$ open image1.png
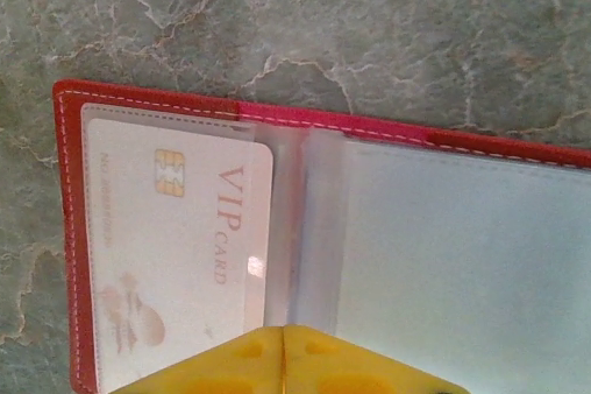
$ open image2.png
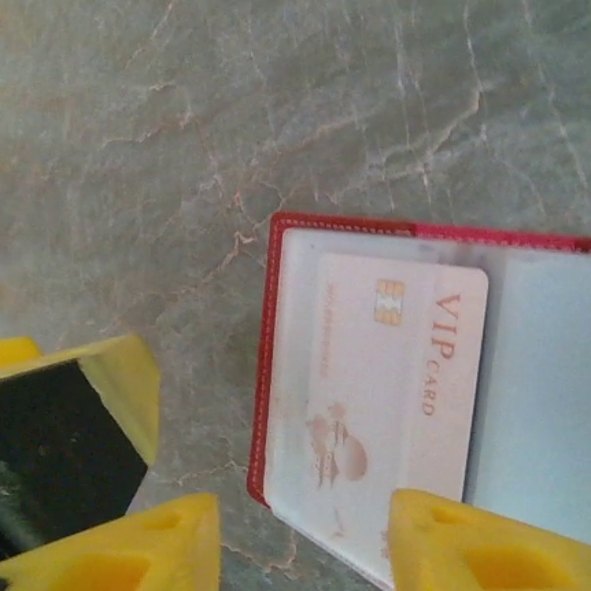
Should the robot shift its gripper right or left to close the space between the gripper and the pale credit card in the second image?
right

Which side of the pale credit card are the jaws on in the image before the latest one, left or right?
right

